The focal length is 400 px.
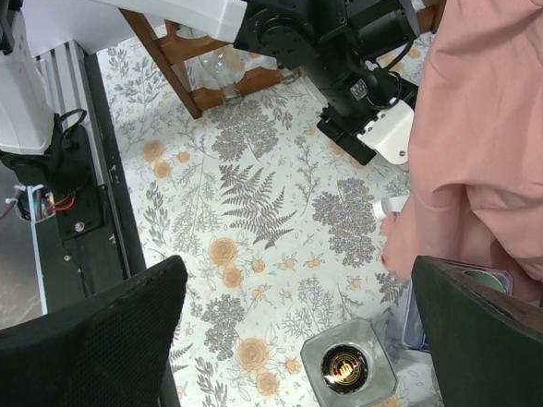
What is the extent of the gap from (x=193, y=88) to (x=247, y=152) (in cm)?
16.3

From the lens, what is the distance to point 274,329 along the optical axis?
1.716ft

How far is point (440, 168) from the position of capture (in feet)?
0.94

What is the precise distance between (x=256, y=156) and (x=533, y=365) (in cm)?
56.9

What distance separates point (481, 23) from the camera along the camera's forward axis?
220mm

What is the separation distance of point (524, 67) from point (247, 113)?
1.546 feet

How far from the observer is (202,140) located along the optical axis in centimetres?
65.5

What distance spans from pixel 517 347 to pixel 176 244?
0.56 meters

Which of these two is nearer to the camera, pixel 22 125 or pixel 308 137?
pixel 22 125

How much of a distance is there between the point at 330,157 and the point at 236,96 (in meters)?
0.19

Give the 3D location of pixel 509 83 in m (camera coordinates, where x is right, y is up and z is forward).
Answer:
(0.151, 0.077, 0.243)

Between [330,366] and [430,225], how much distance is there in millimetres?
166

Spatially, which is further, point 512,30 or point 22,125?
point 22,125

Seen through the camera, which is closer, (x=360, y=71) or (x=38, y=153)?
(x=360, y=71)

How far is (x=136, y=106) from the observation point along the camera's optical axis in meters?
0.71

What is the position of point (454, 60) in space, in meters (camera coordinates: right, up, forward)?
(0.116, 0.091, 0.246)

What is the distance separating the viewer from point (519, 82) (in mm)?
239

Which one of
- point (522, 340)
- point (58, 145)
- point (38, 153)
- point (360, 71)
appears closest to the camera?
point (522, 340)

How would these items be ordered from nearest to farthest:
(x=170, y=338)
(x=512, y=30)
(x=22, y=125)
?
(x=170, y=338), (x=512, y=30), (x=22, y=125)

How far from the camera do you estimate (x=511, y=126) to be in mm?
260

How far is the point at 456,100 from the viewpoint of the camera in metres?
0.27

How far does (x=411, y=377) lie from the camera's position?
46.6cm

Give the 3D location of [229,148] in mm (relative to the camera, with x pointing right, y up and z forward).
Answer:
(-65, 87, 639)
